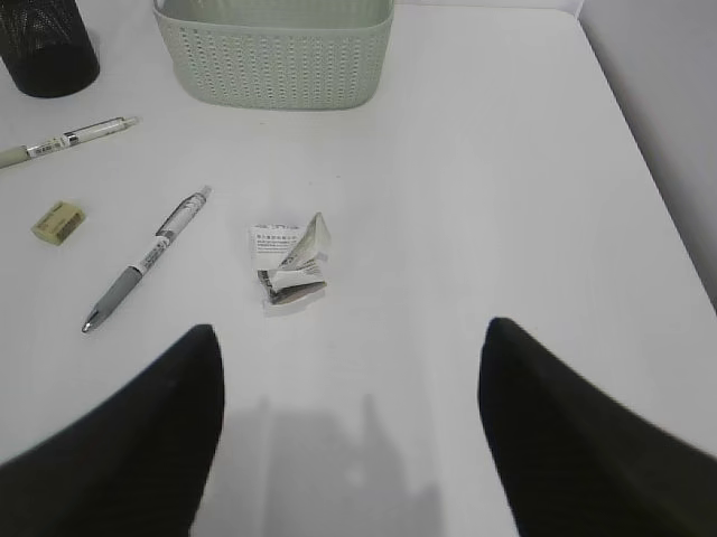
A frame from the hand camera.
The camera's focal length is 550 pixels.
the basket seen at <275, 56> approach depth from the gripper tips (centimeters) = 39.8
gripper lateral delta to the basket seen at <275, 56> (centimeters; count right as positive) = -6.1
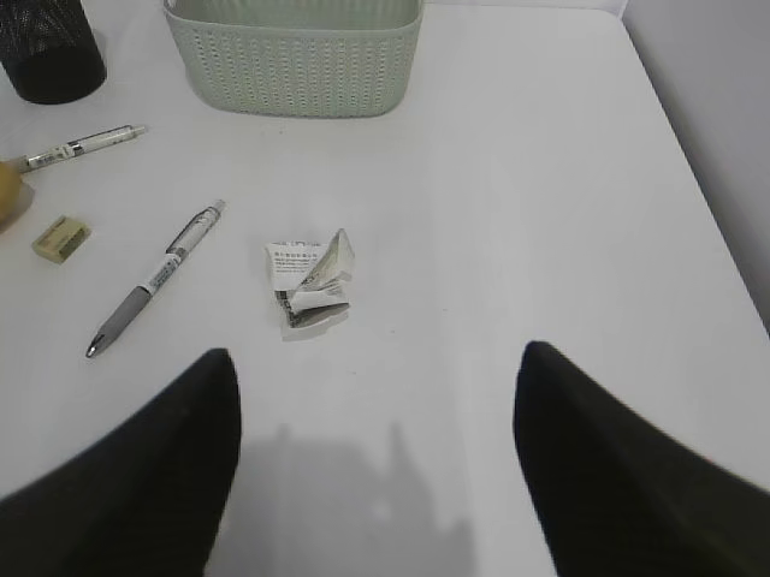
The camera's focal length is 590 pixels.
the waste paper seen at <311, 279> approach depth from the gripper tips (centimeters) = 25.5
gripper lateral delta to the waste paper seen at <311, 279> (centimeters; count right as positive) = -4.3
